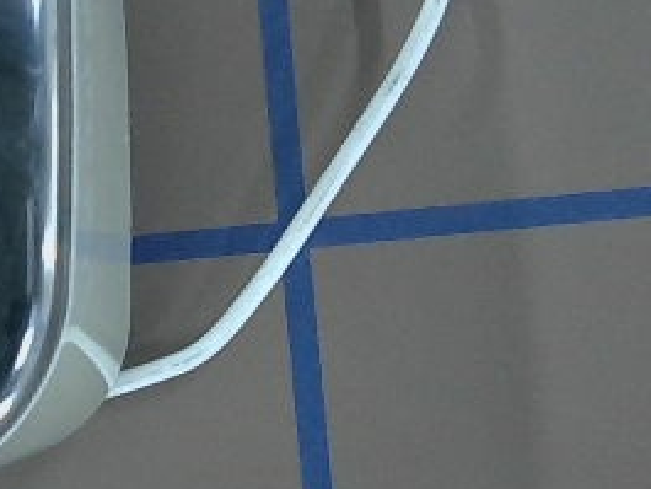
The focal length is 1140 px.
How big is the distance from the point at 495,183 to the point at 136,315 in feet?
0.42

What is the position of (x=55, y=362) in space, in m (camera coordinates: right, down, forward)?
(-0.050, 0.022, 0.207)

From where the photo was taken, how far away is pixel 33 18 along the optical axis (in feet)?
0.67

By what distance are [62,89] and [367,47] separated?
204mm

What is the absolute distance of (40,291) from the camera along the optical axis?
201mm

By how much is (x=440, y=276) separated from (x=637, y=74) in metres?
0.10

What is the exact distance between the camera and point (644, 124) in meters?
0.40

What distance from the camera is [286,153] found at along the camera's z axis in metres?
0.39

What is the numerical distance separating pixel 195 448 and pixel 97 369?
0.10 metres

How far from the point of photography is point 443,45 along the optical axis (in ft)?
1.31

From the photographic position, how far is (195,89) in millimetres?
391

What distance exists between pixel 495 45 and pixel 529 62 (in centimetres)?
1.3

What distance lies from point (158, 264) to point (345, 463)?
9.2cm

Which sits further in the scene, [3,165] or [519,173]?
[519,173]

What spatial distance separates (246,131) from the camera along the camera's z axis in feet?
1.28

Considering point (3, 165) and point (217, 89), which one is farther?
point (217, 89)

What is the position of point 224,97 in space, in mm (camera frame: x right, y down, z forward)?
(-35, -50, 392)

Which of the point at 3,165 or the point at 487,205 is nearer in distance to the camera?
the point at 3,165

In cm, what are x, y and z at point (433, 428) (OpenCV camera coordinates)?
(3.6, 6.1, 38.4)

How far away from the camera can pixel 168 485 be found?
0.38 meters

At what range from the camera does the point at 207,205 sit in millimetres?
387
